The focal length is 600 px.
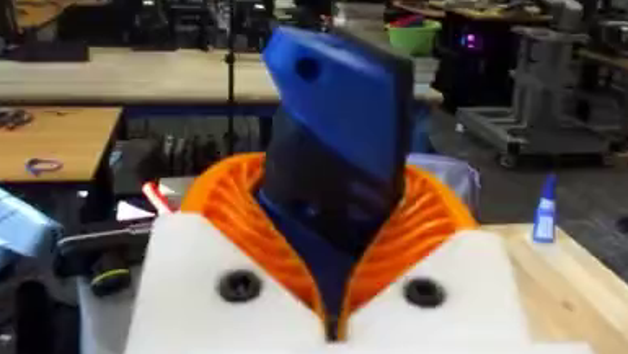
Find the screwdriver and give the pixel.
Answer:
[336, 149]

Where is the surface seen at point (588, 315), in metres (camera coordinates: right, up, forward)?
(0.364, -0.183, 0.809)

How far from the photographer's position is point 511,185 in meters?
3.40

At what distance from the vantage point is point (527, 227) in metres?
1.05

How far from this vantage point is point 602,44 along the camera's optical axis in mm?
4024

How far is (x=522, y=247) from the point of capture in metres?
0.98

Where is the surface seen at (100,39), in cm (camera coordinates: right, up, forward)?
(-143.7, 92.4, 396.2)

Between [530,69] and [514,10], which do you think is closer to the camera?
[530,69]

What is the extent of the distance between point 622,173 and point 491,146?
0.80 m

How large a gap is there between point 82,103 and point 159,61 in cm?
70.0

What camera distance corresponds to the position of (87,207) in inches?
56.55

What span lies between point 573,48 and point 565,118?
466 millimetres

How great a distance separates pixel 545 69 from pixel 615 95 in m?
0.78

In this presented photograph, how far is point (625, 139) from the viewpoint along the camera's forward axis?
12.907 feet

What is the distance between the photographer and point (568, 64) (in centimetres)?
376.1

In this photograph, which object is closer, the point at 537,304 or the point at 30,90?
the point at 537,304

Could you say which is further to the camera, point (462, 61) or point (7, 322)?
point (462, 61)

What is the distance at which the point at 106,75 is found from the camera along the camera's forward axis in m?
2.47
